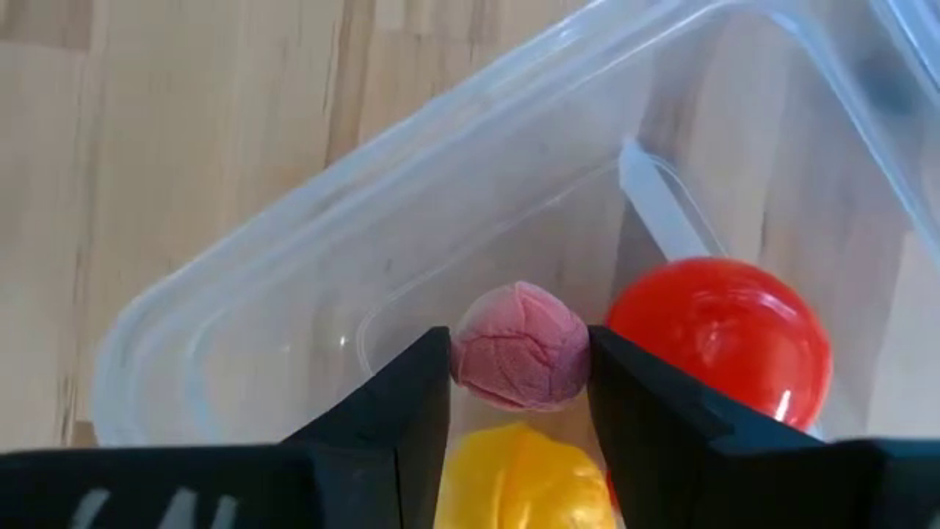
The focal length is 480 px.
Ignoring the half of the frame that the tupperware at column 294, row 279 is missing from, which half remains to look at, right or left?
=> Left
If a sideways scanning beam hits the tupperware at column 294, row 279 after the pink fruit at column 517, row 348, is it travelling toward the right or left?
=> Left
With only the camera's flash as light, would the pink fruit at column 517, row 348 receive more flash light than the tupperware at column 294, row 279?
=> Yes
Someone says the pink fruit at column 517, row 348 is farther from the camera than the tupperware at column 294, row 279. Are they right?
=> No
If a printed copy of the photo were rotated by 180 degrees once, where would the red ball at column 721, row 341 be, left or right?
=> Left
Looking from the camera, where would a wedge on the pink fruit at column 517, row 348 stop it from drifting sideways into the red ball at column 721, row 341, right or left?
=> Right
